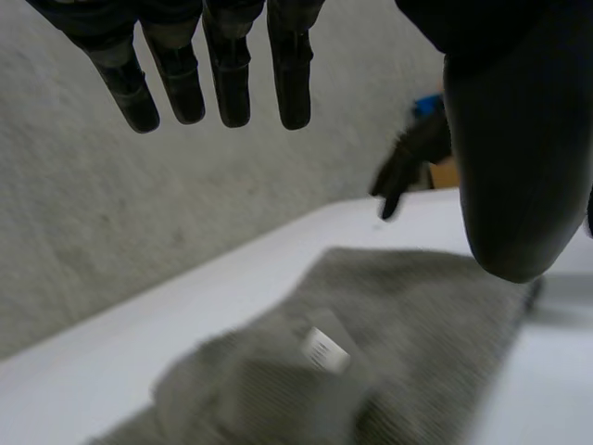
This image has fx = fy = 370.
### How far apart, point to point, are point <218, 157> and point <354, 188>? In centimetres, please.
45.7 cm

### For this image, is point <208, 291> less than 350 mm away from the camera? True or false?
False

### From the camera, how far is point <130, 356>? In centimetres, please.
43.1 cm

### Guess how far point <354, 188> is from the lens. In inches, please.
42.8 in

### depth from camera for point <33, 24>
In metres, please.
0.570 m

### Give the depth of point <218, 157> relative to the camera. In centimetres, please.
78.3 cm

